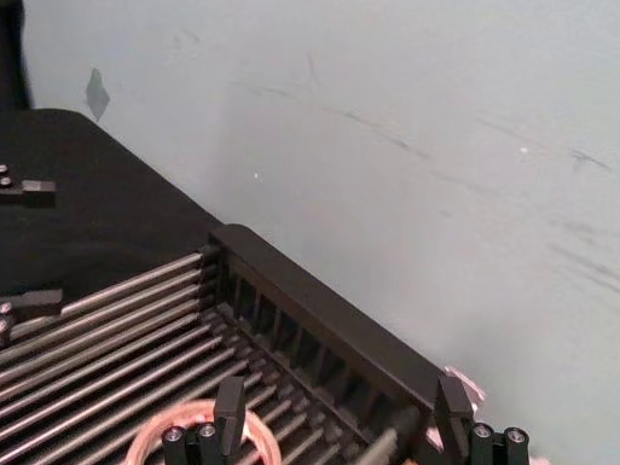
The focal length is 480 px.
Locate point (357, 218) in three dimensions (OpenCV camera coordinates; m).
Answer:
(0.042, -0.013, 0.421)

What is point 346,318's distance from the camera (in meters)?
0.321

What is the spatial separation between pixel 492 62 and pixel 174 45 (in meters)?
0.364

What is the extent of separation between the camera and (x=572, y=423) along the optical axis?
32.9 centimetres

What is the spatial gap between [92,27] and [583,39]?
60.6 cm

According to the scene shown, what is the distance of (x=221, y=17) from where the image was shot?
0.467 meters

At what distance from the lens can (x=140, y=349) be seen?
14.55 inches

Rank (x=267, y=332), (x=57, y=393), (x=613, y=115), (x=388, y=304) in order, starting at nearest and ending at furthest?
(x=613, y=115)
(x=57, y=393)
(x=267, y=332)
(x=388, y=304)

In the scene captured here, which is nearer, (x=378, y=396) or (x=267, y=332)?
(x=378, y=396)

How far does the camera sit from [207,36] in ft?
1.608

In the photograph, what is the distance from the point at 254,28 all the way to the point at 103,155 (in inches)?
12.28

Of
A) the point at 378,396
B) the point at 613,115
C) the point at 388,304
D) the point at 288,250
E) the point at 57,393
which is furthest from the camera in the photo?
the point at 288,250

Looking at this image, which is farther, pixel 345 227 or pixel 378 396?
pixel 345 227

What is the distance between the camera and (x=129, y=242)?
1.626 feet

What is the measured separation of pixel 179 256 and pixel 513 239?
320mm

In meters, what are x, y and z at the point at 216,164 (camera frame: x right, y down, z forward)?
(-0.105, -0.076, 0.545)

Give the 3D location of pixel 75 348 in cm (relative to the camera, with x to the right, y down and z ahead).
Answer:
(-15.8, 7.9, 32.2)

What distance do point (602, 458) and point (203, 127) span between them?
1.578 feet

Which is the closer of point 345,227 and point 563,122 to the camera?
point 563,122

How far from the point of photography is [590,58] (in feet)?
0.867

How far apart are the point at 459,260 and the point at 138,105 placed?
464 mm

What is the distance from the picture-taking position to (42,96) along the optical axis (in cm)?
84.2

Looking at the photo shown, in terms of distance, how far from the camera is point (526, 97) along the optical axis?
294 mm
